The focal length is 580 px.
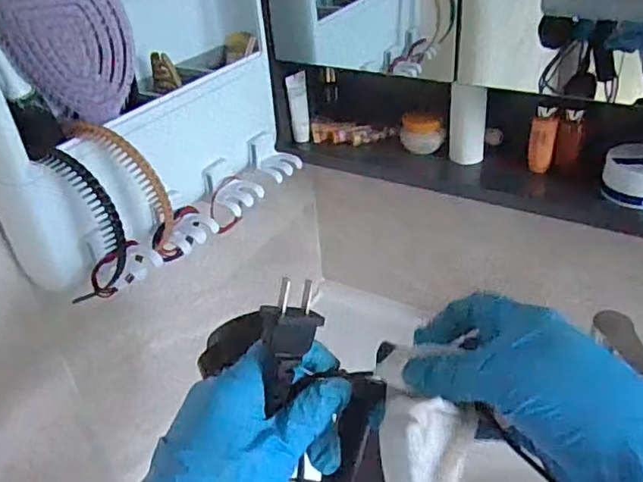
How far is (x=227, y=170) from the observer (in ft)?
2.035

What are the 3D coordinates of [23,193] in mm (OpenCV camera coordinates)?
(-227, -36, 445)

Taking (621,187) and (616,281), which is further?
(616,281)

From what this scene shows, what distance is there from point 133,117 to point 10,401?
299mm

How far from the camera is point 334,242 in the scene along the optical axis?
0.979 meters

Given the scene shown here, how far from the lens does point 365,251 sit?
962mm

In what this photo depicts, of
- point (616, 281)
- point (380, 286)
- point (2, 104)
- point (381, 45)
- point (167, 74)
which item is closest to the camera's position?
point (2, 104)

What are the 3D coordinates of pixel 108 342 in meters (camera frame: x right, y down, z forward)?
(-0.237, 0.113, 0.649)

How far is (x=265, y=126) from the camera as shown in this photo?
661 millimetres

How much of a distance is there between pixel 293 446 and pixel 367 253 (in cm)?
69.6

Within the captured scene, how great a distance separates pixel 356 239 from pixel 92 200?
0.582 meters

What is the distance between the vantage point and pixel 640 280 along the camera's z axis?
716 millimetres

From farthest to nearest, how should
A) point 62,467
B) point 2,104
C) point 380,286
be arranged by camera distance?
point 380,286 → point 62,467 → point 2,104

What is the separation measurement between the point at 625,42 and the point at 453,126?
12.07 inches

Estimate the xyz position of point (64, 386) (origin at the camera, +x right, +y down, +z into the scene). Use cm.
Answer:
(-26.8, 15.2, 60.8)

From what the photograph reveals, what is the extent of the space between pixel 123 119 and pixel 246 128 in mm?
171

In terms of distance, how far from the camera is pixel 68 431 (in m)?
0.621

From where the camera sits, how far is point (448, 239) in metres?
0.873

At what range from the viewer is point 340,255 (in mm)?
981

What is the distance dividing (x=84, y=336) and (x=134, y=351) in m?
0.076

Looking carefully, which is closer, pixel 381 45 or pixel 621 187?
pixel 621 187

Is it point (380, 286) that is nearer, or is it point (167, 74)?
point (167, 74)

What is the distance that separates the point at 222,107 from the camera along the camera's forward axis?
59.9 centimetres
